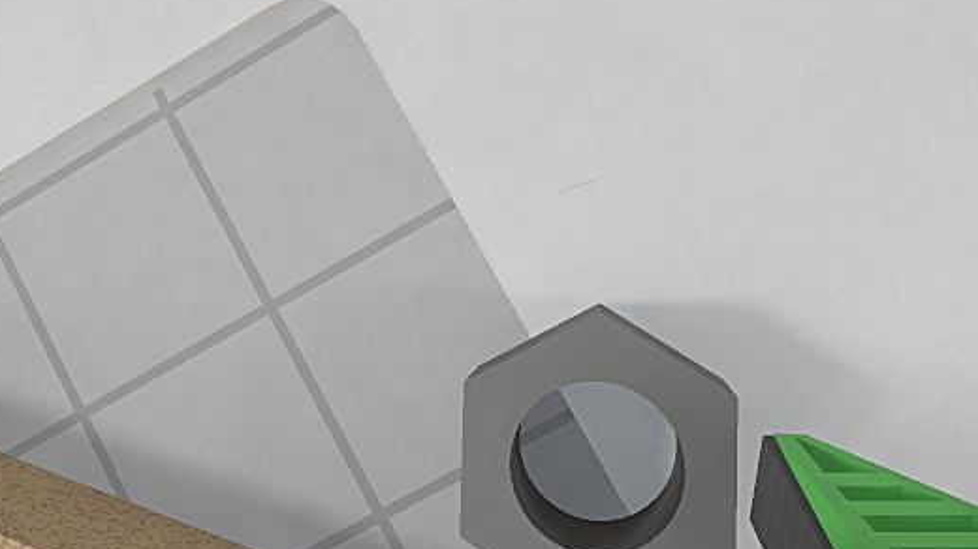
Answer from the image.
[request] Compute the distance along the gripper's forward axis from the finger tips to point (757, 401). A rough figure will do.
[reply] 2 inches
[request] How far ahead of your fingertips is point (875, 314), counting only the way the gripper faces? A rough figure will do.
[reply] 2 inches
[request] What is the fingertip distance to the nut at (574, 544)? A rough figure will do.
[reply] 2 inches
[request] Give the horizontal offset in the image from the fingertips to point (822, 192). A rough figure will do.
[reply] right by 3 inches
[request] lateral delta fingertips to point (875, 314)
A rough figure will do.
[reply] right by 3 inches
